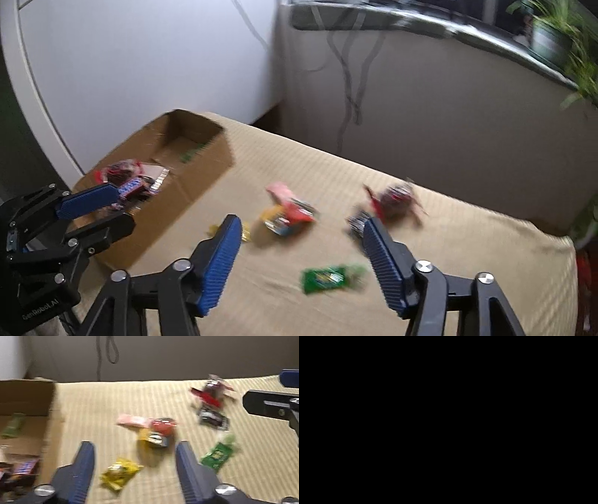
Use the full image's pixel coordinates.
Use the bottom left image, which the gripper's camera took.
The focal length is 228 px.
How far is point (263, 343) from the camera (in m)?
0.72
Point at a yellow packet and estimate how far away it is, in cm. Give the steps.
Position in the image: (119, 471)
Endpoints: (110, 465), (128, 482)
Apparent span = √((128 − 110)² + (482 − 465)²) = 25 px
Physical span ≈ 2.8 cm
Distance = focal length × physical span / apparent span = 228 × 2.8 / 25 = 25.5 cm
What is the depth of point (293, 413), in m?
0.12
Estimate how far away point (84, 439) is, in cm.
29.3
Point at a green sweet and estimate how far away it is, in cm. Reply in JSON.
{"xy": [14, 425], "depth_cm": 28.6}
